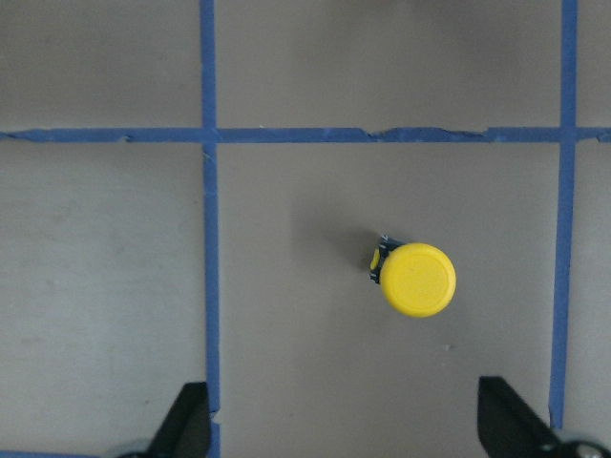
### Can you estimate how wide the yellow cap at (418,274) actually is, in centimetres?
3.8

